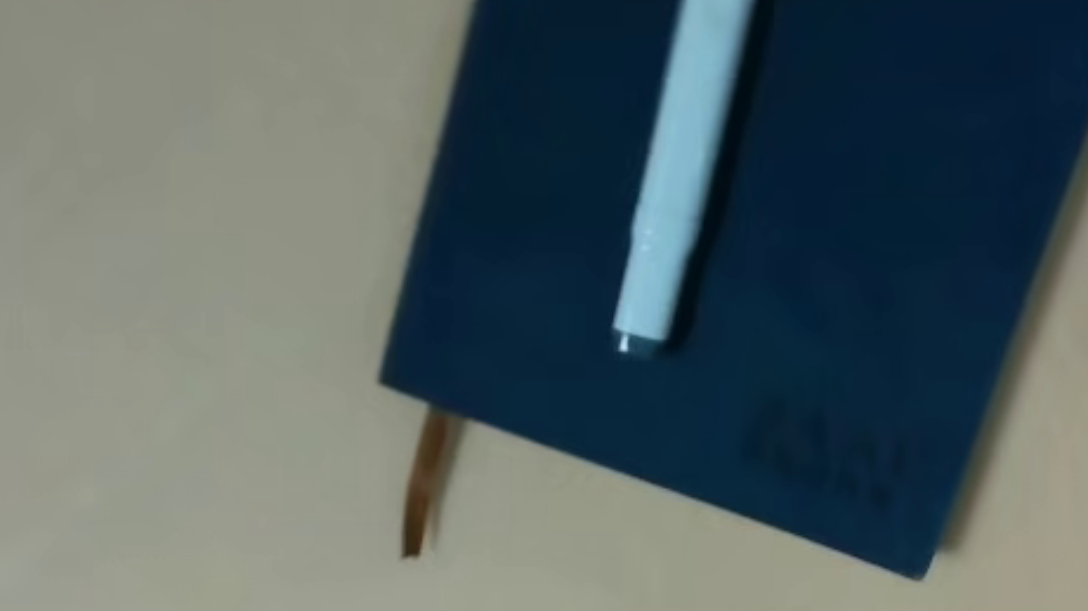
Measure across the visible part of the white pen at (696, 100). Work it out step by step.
Actual span ≈ 1.6 cm
Endpoints: (662, 93), (727, 108)
Apparent span = √((727 - 662)² + (108 - 93)²) = 67 px
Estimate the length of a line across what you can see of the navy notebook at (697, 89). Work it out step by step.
Actual span ≈ 15.6 cm
Endpoints: (476, 10), (1054, 217)
Apparent span = √((1054 - 476)² + (217 - 10)²) = 614 px
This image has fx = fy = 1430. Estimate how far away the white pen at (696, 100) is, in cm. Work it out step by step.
Distance = focal length · actual span / apparent span = 1430 · 1.6 / 67 = 34.1 cm
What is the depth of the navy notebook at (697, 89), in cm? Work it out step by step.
Distance = focal length · actual span / apparent span = 1430 · 15.6 / 614 = 36.3 cm
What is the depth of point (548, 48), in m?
0.367
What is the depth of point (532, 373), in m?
0.377
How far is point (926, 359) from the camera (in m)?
0.357
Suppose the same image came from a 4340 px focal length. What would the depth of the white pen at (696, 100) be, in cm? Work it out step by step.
Distance = focal length · actual span / apparent span = 4340 · 1.6 / 67 = 103.6 cm
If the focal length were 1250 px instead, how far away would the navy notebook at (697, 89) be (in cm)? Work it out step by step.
Distance = focal length · actual span / apparent span = 1250 · 15.6 / 614 = 31.8 cm
